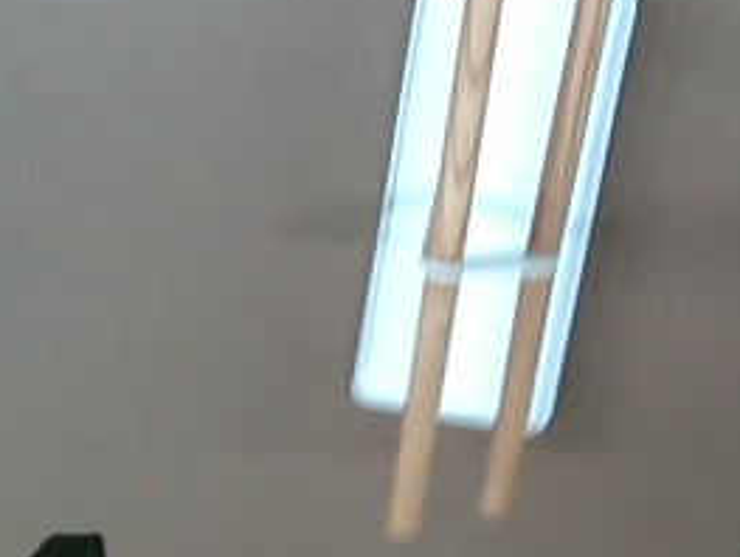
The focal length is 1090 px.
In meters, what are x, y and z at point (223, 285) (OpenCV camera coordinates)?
(-0.075, 0.003, 0.588)

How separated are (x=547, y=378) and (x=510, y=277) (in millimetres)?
93

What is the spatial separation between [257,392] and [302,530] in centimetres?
8.5

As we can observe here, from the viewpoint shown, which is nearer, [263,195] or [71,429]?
[263,195]

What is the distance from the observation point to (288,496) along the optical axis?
0.62 m

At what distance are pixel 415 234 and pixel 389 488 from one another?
0.487 feet

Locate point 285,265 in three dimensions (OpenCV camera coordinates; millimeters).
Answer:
(-43, -7, 580)

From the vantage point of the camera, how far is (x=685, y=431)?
57.8 centimetres

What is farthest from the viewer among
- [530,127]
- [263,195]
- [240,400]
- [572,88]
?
[240,400]

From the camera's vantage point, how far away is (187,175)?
22.54 inches

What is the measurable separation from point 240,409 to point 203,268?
0.265ft

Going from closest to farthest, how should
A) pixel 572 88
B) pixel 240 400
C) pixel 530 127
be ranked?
pixel 572 88 → pixel 530 127 → pixel 240 400

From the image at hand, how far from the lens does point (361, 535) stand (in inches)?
24.51

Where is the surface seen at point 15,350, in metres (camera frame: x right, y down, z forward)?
(-0.188, 0.037, 0.615)

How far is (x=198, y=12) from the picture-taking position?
21.49 inches

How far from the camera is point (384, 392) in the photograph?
58.2cm

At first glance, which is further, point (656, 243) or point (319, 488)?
point (319, 488)

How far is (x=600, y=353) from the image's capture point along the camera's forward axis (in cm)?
57.1

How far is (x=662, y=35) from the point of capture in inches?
20.37

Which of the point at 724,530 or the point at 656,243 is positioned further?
the point at 724,530

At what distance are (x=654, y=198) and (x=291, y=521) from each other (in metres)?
0.27

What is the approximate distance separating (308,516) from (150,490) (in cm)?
8.8

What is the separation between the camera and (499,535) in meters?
0.61
